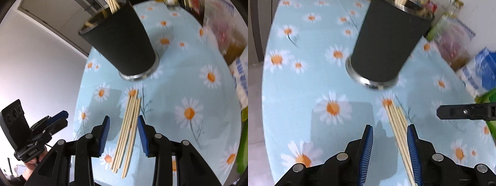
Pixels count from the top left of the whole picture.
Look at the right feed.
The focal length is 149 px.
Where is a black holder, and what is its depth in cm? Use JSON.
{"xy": [385, 37], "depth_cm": 21.1}
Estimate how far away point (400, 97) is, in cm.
29.9
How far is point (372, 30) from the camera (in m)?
0.21
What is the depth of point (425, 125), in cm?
28.2
